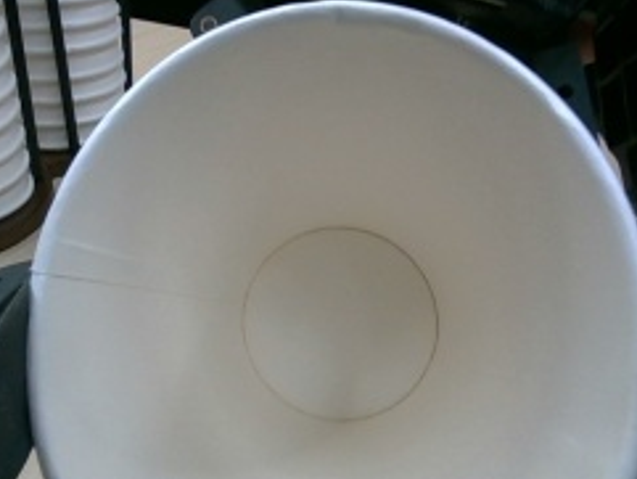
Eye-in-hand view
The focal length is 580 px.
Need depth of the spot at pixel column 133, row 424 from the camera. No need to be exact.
approx. 8 centimeters
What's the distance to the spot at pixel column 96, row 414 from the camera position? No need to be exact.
approx. 8 centimeters
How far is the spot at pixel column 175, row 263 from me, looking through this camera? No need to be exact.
approx. 9 centimeters
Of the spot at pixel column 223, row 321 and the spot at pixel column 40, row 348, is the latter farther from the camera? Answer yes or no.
no
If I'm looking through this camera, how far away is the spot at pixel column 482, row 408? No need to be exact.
approx. 9 centimeters
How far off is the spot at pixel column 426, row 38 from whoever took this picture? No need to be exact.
approx. 8 centimeters
